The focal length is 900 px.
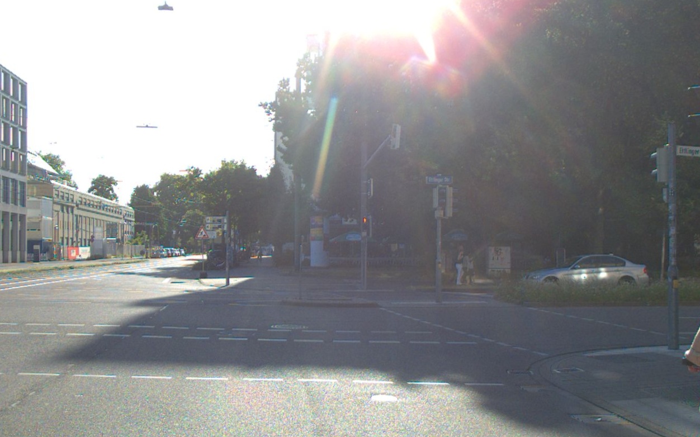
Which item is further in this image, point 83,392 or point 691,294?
point 691,294

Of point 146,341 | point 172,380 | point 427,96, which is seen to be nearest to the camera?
point 172,380

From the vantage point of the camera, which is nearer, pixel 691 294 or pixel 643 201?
pixel 691 294

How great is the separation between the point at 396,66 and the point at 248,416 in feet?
126

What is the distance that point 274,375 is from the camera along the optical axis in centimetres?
1150

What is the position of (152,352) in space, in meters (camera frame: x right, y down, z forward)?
(-3.02, 1.96, 13.59)

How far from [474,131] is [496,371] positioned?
31646mm

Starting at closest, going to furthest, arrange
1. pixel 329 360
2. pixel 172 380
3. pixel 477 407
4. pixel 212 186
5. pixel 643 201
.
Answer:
pixel 477 407 < pixel 172 380 < pixel 329 360 < pixel 643 201 < pixel 212 186

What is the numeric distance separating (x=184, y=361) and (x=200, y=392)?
281 centimetres

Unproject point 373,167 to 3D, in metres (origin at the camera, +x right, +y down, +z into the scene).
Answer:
(1.16, -2.44, 45.93)

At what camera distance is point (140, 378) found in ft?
36.1

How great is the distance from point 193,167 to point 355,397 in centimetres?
6982

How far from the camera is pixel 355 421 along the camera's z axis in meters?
8.65

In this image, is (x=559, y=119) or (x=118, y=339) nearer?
(x=118, y=339)

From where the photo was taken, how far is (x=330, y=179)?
50.8 meters

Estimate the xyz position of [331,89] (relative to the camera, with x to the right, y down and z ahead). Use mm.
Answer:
(-1136, -7411, 54896)

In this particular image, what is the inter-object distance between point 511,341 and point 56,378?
8782 millimetres

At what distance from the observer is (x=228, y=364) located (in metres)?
12.6

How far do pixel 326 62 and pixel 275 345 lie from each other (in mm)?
37047

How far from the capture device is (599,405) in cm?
998

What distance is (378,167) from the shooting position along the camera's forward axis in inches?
1831

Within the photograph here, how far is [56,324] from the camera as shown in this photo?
59.2 feet

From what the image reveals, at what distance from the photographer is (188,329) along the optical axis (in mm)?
17499
